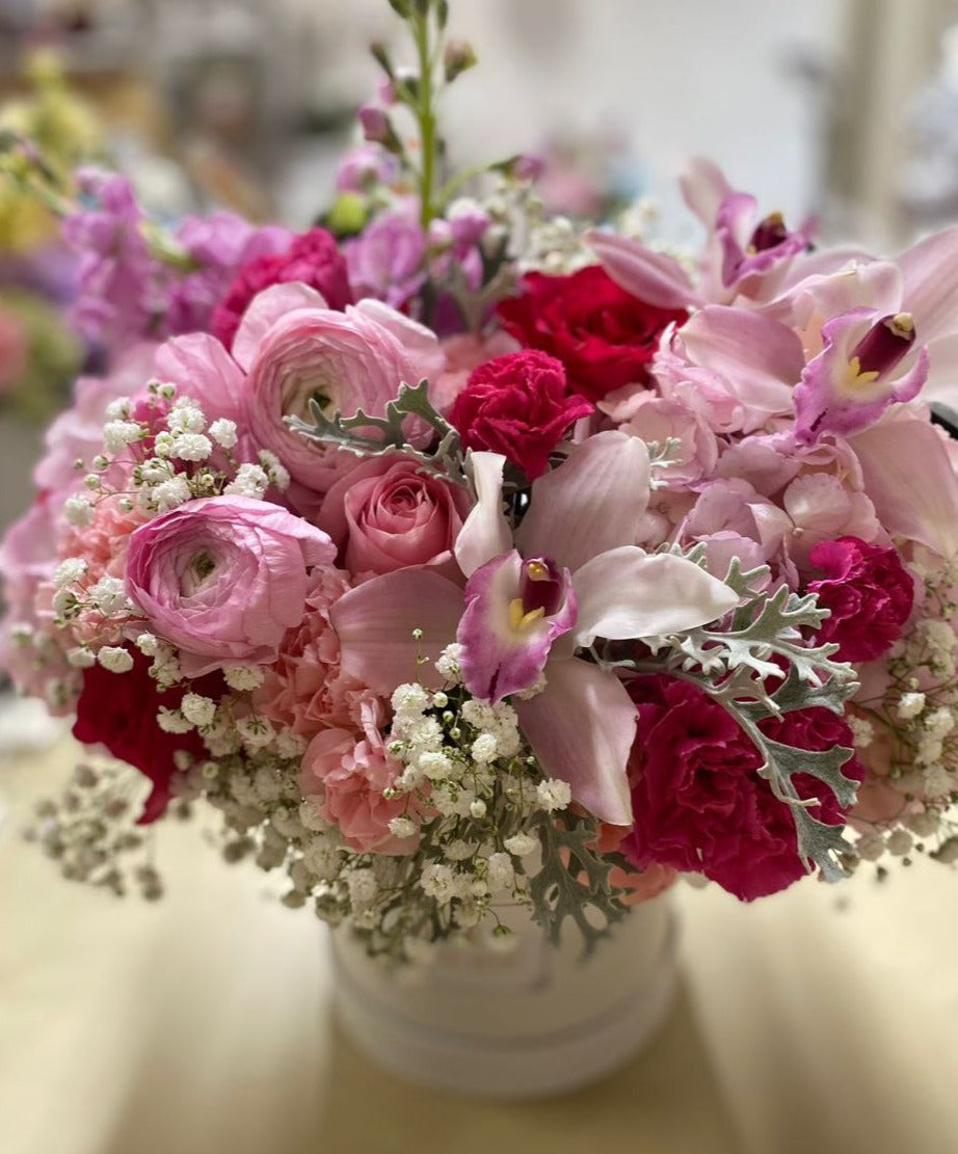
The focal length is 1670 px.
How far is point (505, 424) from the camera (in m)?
0.515
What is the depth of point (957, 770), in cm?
54.4
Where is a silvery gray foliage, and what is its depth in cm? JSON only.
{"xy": [770, 695], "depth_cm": 50.7}
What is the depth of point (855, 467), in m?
0.527
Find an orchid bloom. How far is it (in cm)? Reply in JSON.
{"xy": [542, 612], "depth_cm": 50.4}
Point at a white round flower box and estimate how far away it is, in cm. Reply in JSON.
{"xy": [512, 1005], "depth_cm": 66.2}
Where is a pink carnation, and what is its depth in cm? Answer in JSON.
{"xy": [313, 668], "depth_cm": 52.9}
